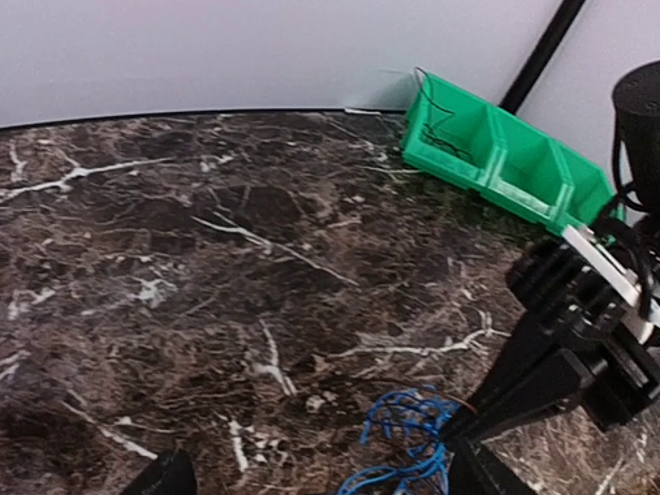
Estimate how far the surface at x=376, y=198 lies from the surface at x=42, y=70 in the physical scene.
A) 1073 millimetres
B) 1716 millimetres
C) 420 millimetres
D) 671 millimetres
C)
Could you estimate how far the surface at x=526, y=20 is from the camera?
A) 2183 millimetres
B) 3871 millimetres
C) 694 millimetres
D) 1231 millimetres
C)
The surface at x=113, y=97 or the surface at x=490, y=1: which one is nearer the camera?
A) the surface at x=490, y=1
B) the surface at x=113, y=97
B)
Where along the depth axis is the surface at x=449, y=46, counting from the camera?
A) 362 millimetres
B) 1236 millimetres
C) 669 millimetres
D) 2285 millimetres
C)
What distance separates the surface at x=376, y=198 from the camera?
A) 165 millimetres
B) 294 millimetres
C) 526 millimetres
C)
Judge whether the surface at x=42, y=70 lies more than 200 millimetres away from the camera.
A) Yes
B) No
A)
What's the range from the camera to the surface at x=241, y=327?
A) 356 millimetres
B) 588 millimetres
A)
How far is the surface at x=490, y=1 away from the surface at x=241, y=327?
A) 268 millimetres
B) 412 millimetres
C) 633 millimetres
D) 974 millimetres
C)
